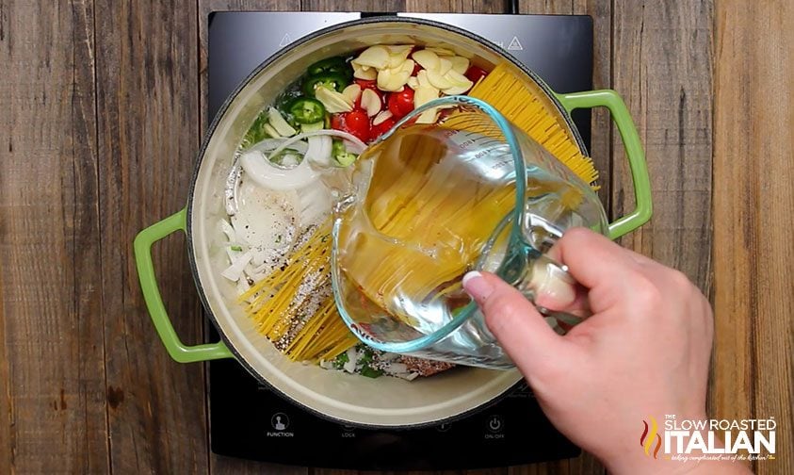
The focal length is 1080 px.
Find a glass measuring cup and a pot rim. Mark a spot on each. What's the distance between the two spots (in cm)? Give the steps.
Glass measuring cup: pixel (450, 230), depth ≈ 68.5 cm
Pot rim: pixel (202, 155), depth ≈ 69.0 cm
Gap across the image ≈ 16.4 cm
Depth gap = 69.0 − 68.5 = 0.5 cm
Total distance = √(gap across the image² + depth gap²) = √(16.4² + 0.5²) = 16.4 cm
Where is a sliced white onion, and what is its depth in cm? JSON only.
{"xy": [323, 133], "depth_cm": 76.8}
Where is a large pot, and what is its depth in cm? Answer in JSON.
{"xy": [214, 259], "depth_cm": 74.2}
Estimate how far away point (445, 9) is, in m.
0.809
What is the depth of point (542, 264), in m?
0.585
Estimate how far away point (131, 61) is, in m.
0.801
